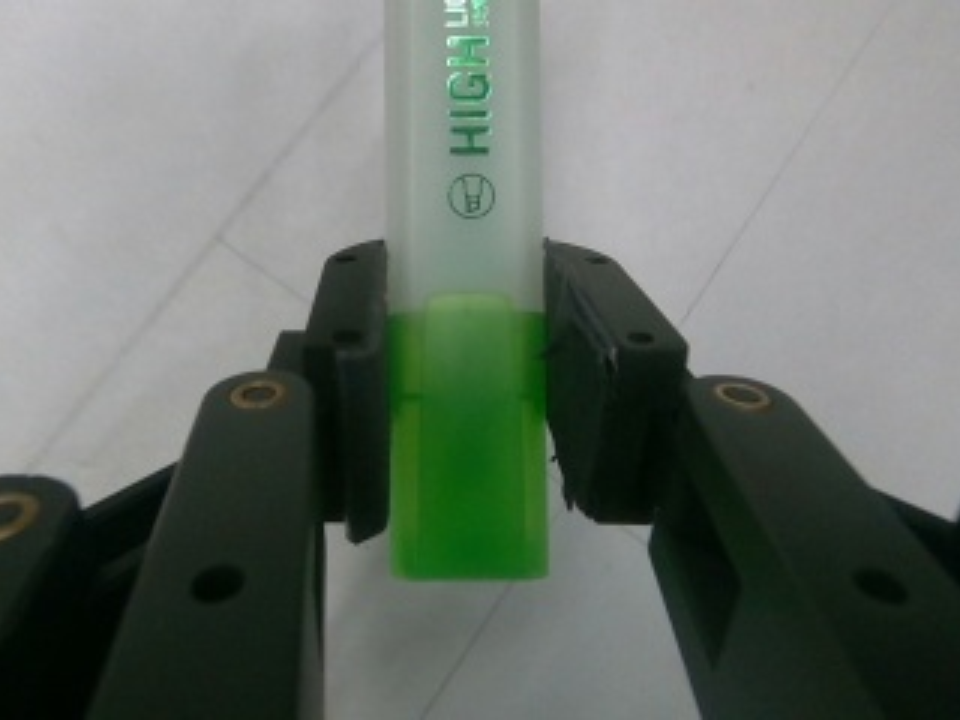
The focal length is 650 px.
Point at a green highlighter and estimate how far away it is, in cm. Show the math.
Position in the image: (460, 43)
Edges: (392, 290), (542, 288)
Span in the image = sqrt((542 - 392)^2 + (290 - 288)^2) = 150 px
True span: about 2.1 cm
Depth = focal length * true span / span in the image = 650 * 2.1 / 150 = 9.1 cm
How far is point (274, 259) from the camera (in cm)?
14.3
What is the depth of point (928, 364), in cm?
13.7
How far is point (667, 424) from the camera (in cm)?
8.0
